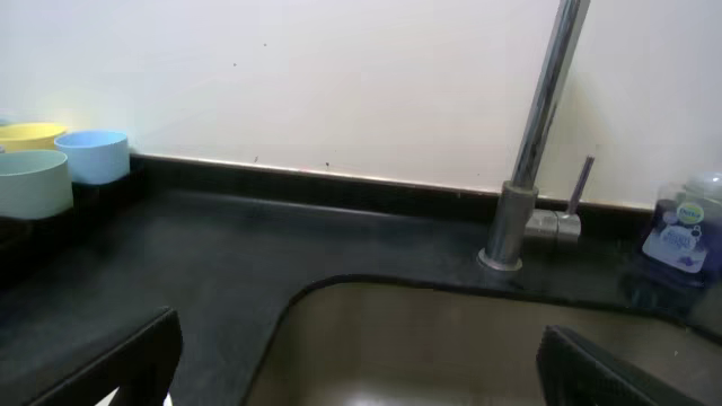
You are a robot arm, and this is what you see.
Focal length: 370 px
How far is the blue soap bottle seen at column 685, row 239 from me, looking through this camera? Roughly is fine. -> roughly 42 cm
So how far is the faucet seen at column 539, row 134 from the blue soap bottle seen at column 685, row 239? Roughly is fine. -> roughly 23 cm
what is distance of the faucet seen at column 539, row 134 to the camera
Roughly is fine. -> roughly 37 cm
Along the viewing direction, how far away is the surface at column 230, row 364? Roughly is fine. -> roughly 27 cm
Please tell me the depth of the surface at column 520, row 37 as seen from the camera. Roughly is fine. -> roughly 43 cm
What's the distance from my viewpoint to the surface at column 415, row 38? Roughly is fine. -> roughly 43 cm
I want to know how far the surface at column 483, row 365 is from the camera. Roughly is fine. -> roughly 37 cm
